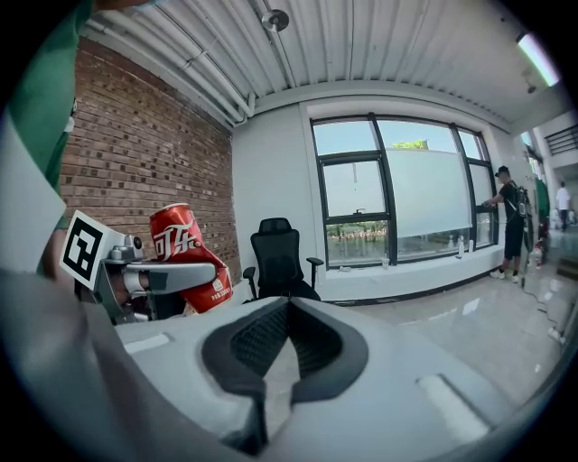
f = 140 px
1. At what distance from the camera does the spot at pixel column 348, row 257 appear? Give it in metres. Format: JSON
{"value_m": 1.755}
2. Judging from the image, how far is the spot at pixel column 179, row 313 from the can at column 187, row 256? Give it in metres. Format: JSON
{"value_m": 0.084}
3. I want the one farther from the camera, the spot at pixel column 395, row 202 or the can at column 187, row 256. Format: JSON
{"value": "spot at pixel column 395, row 202"}
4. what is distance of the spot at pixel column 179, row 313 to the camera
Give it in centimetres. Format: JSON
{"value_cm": 13.6}
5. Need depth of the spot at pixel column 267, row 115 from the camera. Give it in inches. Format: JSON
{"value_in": 60.5}
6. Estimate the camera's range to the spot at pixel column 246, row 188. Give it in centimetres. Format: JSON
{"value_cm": 166.2}
